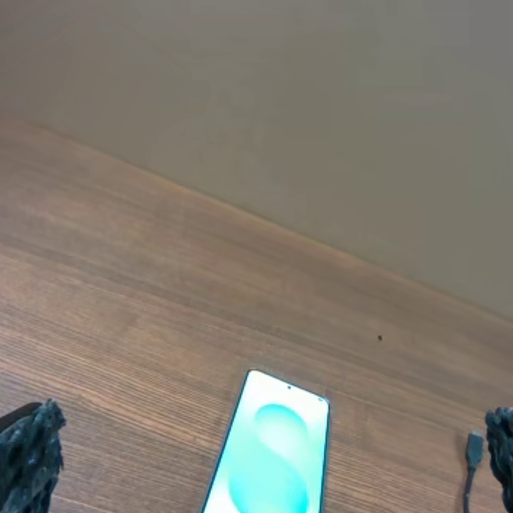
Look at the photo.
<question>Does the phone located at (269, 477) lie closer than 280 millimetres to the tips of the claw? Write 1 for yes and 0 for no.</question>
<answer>1</answer>
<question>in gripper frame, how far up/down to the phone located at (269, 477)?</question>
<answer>down: 174 millimetres</answer>
